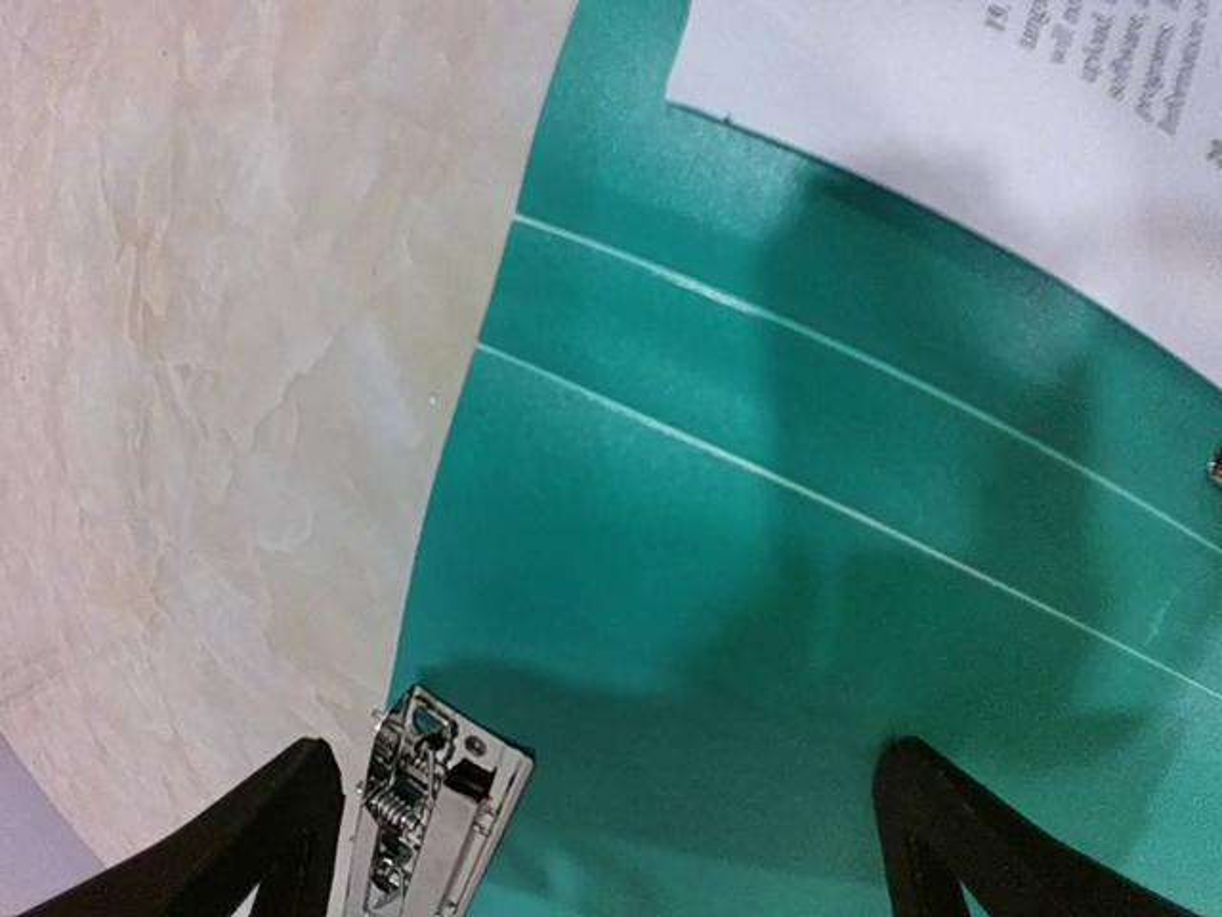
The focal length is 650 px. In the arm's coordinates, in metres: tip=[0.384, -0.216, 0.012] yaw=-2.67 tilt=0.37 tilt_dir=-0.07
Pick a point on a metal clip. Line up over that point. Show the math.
Metal clip: at (443, 782)
Spot straight below the gripper: (631, 739)
Error right in the picture ≈ -0.040 m
Error up in the picture ≈ -0.023 m
Picture right, in the arm's axes = (cos(yaw), sin(yaw)) = (cos(-2.67), sin(-2.67)) = (-0.891, -0.454)
Picture up, in the arm's axes = (-sin(yaw), cos(yaw)) = (0.454, -0.891)
Move = error right × picture right + error up × picture up = -0.040 × (-0.891, -0.454) + (-0.023) × (0.454, -0.891) = (0.025, 0.039) m
Goal = tip + move = (0.384, -0.216) + (0.025, 0.039) = (0.409, -0.177) m
Distance to move = √(0.025² + 0.039²) = 0.046 m
Lined up before the move (within 0.02 m)? 0.046 ≥ 0.02, so no
